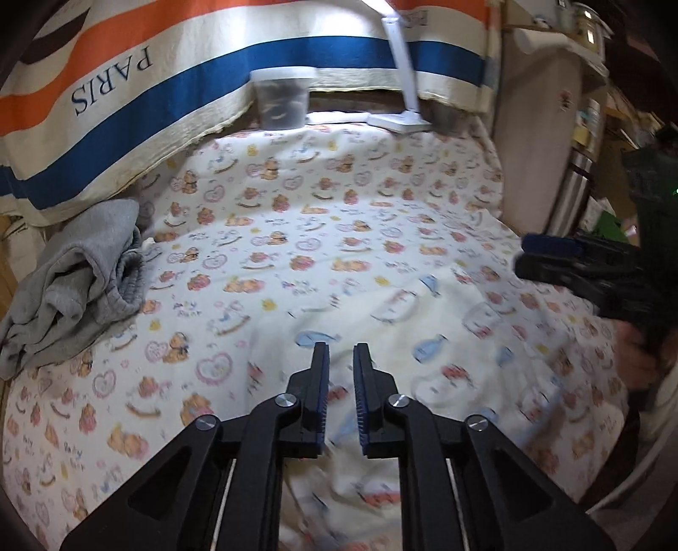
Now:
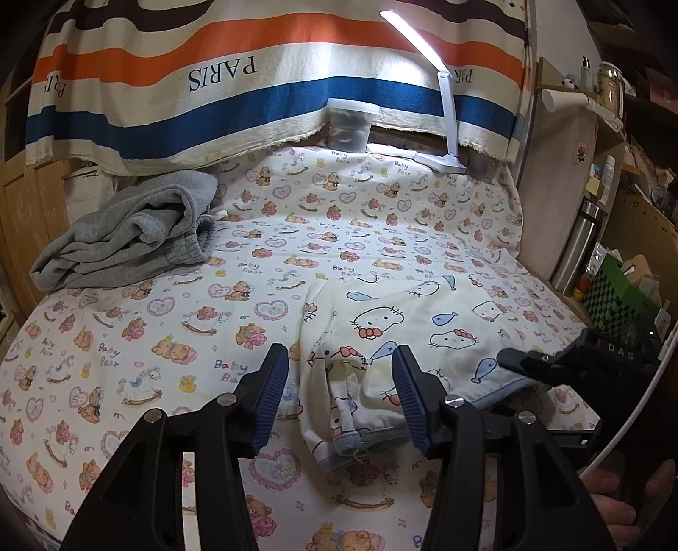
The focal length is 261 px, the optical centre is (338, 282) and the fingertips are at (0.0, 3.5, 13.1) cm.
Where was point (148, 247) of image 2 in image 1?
[72, 321]
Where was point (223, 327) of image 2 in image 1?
[166, 404]
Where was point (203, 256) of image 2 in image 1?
[133, 307]
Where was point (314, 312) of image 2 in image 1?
[263, 364]
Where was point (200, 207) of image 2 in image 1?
[110, 257]
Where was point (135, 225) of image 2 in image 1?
[50, 305]
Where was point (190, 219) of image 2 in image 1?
[101, 277]
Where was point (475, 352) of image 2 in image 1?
[471, 404]
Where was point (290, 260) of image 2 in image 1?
[232, 285]
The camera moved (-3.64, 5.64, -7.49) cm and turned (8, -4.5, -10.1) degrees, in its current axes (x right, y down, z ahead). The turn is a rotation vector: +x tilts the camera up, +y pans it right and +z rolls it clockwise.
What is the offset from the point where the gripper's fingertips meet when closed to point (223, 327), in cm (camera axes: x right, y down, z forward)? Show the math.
Match in image 1: (166, 404)
Lens distortion: too large to triangulate
Depth: about 24.2 cm
Right of the camera: about -11.5 cm
Down from the camera: about 4.5 cm
Offset = (right, down, depth) - fingertips = (-11.5, 4.5, 24.2) - (0.0, 3.5, 13.1) = (-11.5, 1.0, 11.1) cm
Would closing now pinch that exact spot? no
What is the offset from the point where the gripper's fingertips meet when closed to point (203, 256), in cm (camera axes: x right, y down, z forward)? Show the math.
Match in image 1: (133, 307)
Lens distortion: large, but it mostly cancels out here
With the camera's turn undone = (133, 307) rotated by (-8, 4.5, 10.1) degrees = (158, 308)
Shift in y = 308 - 256 = 52 px
Pixels from centre = 308 - 282 = 26 px
Depth = (focal length * move down - pixels from centre * move ahead) / shift = (261 * 5.64 - 26 * (-7.49)) / 52 = (1472.04 - (-194.74)) / 52 = 1666.78 / 52 = 32.1 cm
Right of the camera: about -18.3 cm
Down from the camera: about -3.5 cm
Offset = (right, down, depth) - fingertips = (-18.3, -3.5, 32.1) - (0.0, 3.5, 13.1) = (-18.3, -7.0, 19.0) cm
Would closing now pinch that exact spot? no
